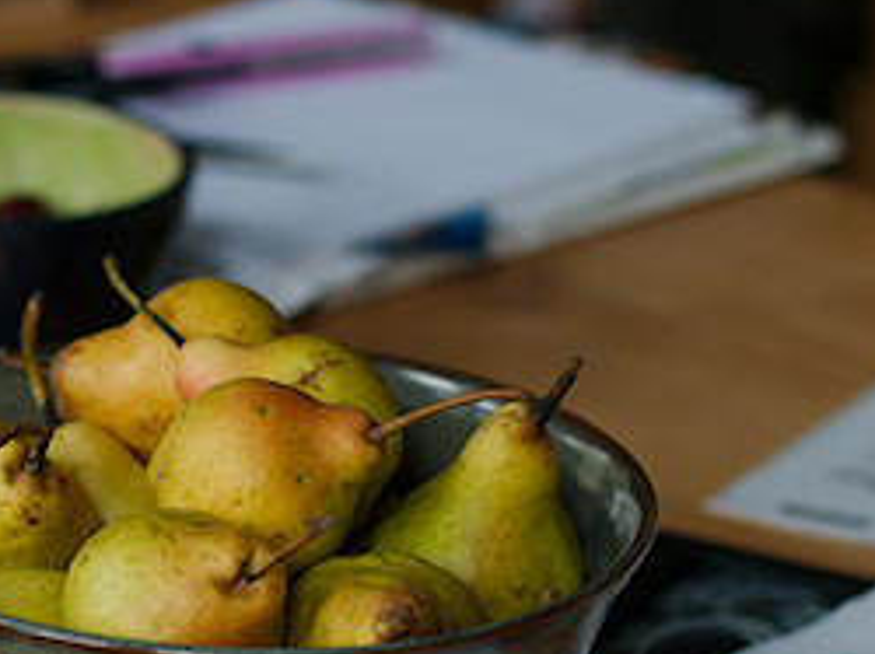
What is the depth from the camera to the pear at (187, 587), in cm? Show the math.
Edges: (67, 567), (288, 592)
Physical size across the view ≈ 5.7 cm
Size in pixels = √((288 - 67)² + (592 - 567)²) = 222 px
Focal length ≈ 4850 px
Distance from the camera = focal length · physical size / size in pixels = 4850 · 5.7 / 222 = 124.5 cm
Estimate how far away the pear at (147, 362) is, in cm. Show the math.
Edges: (228, 281), (134, 453)
Physical size across the view ≈ 5.6 cm
Size in pixels = √((228 - 134)² + (453 - 281)²) = 196 px
Distance from the camera = focal length · physical size / size in pixels = 4850 · 5.6 / 196 = 138.6 cm
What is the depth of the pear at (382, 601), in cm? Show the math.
Edges: (288, 606), (473, 599)
Physical size across the view ≈ 4.8 cm
Size in pixels = √((473 - 288)² + (606 - 599)²) = 185 px
Distance from the camera = focal length · physical size / size in pixels = 4850 · 4.8 / 185 = 125.8 cm
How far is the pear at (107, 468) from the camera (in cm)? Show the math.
Edges: (65, 422), (134, 514)
Physical size across the view ≈ 3.1 cm
Size in pixels = √((134 - 65)² + (514 - 422)²) = 115 px
Distance from the camera = focal length · physical size / size in pixels = 4850 · 3.1 / 115 = 130.7 cm
